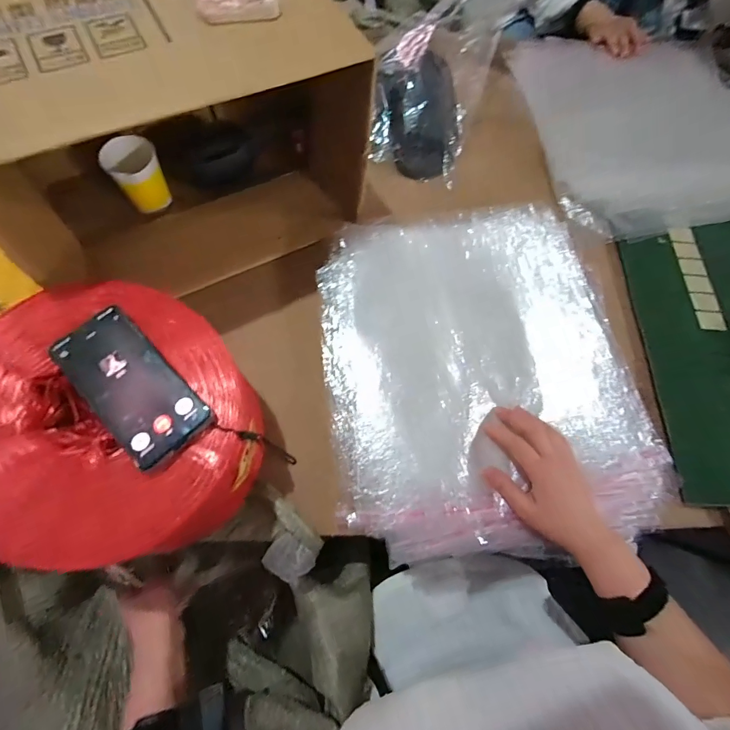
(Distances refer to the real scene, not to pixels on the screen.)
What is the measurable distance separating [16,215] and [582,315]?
2.237 ft

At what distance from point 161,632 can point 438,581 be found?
357 mm

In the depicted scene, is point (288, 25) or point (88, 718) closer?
point (288, 25)

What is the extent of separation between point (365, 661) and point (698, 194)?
39.62 inches

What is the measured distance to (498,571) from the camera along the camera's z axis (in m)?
0.580

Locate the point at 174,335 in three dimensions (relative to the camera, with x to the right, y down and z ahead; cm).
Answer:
(-19.3, -2.9, 39.8)

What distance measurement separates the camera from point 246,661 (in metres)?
0.551

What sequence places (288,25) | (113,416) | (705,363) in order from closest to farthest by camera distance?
(113,416)
(288,25)
(705,363)

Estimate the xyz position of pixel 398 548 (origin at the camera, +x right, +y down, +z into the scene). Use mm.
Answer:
(37, 203, 433)

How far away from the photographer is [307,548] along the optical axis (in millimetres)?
445

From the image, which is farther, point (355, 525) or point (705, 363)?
point (705, 363)

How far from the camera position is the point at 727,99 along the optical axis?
73.6 cm

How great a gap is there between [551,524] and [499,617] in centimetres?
22.4

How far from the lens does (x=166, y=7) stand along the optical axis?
1.326 ft

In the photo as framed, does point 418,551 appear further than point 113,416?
Yes

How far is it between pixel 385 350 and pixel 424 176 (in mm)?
361

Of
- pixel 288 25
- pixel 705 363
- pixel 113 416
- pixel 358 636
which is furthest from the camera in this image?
pixel 705 363

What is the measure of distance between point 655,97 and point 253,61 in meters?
0.793

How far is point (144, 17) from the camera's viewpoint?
39.6 cm

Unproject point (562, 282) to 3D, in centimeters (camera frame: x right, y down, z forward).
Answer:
(28.1, -11.8, 55.8)

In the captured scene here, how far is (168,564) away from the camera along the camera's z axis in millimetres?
489

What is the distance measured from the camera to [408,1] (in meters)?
1.073

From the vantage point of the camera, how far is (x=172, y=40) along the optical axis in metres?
0.388
